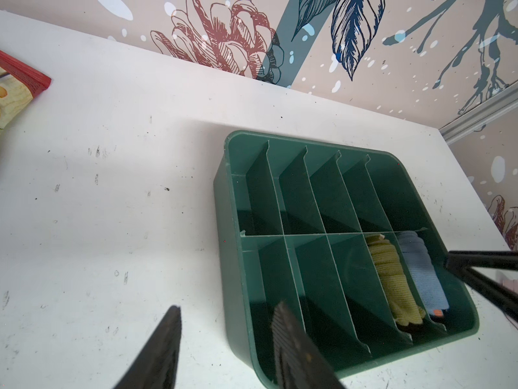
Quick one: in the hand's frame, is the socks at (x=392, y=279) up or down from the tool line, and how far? Shift 11.5 centimeters down.
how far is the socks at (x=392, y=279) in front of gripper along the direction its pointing The socks at (x=392, y=279): 12.1 centimeters.
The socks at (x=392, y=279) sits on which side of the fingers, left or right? I'm going with right.
